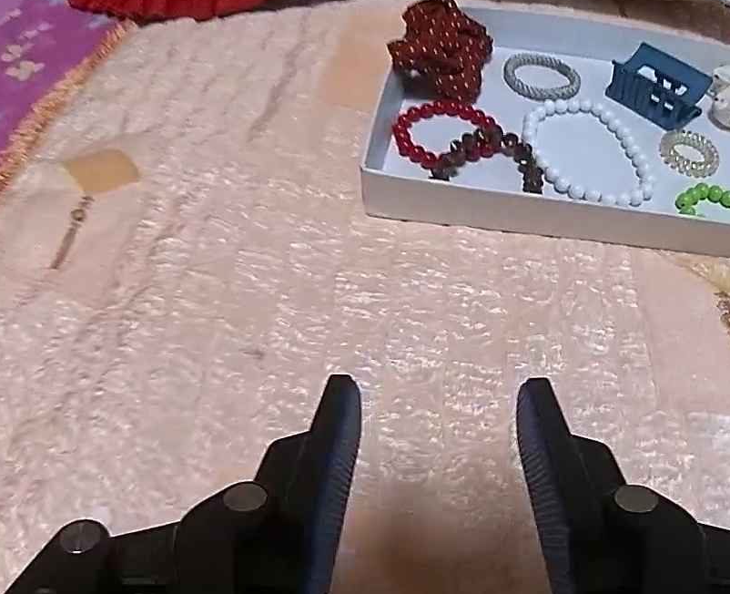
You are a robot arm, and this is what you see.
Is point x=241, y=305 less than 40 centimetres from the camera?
yep

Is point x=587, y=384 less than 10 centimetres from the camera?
nope

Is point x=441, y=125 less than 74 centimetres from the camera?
yep

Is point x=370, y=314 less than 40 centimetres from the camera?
yep

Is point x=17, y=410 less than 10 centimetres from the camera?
nope

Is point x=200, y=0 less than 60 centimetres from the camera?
yep

